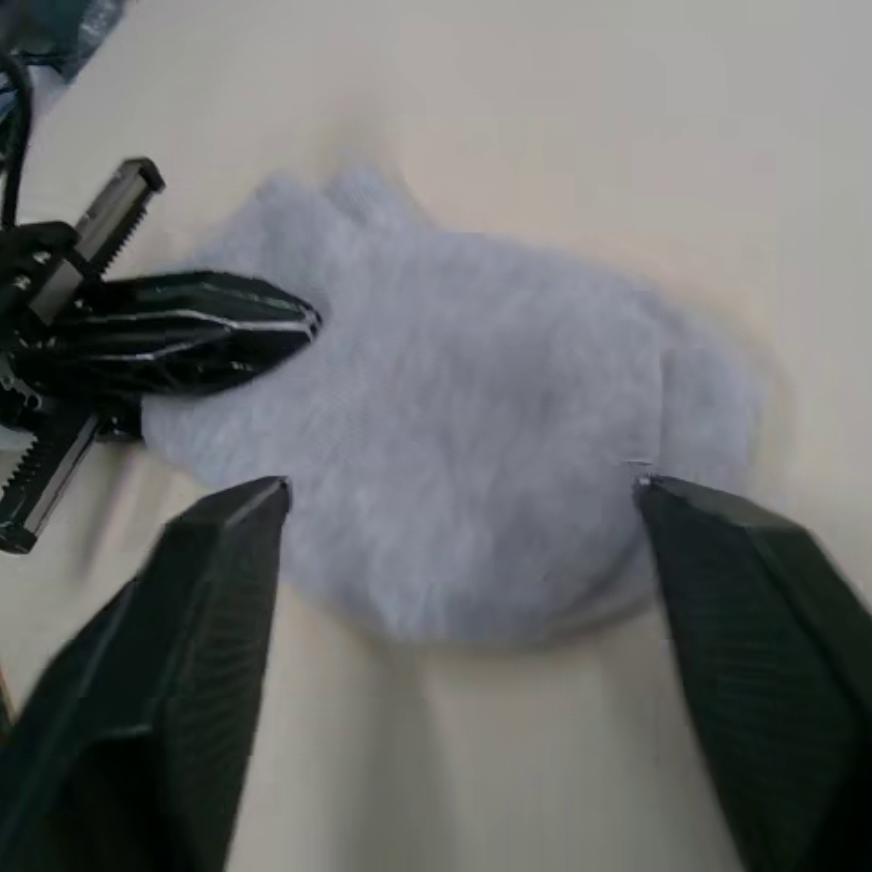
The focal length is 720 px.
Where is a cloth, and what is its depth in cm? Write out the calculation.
Position in the image: (485, 395)
Edge pixels: (363, 622), (516, 245)
Size in the image = √((516 - 363)² + (622 - 245)²) = 407 px
Real size ≈ 8.1 cm
Depth = focal length × real size / size in the image = 720 × 8.1 / 407 = 14.3 cm
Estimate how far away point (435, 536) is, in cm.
12.7
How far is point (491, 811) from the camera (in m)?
0.11
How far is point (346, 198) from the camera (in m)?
0.20
